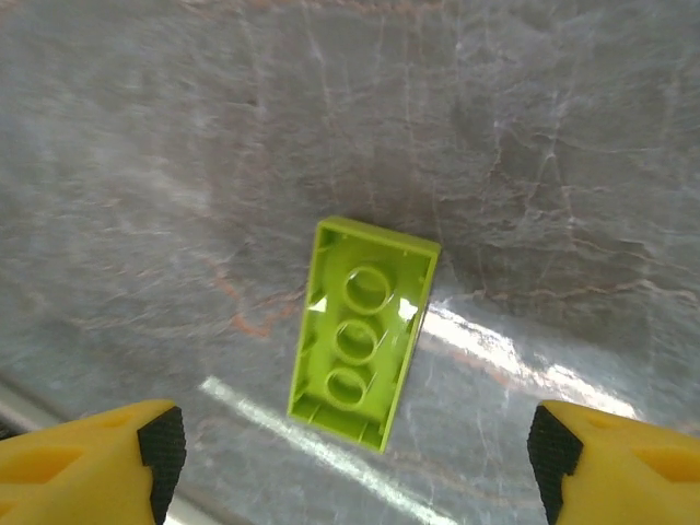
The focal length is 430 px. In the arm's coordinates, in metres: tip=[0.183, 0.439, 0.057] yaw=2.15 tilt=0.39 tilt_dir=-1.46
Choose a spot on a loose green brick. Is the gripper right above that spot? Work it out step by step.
Loose green brick: pixel (360, 331)
Going straight down, the gripper lands at: (392, 356)
Gap right in the picture ≈ -0.010 m
Gap up in the picture ≈ 0.005 m
Picture right, in the arm's axes = (cos(yaw), sin(yaw)) = (cos(2.15), sin(2.15)) = (-0.547, 0.837)
Picture up, in the arm's axes = (-sin(yaw), cos(yaw)) = (-0.837, -0.547)
Move = gap right × picture right + gap up × picture up = -0.010 × (-0.547, 0.837) + 0.005 × (-0.837, -0.547) = (0.001, -0.011) m
Target = tip + move = (0.183, 0.439) + (0.001, -0.011) = (0.184, 0.428) m
Distance to move = √(0.001² + (-0.011)²) = 0.011 m
Lined up (within 0.02 m)? 0.011 < 0.02, so yes
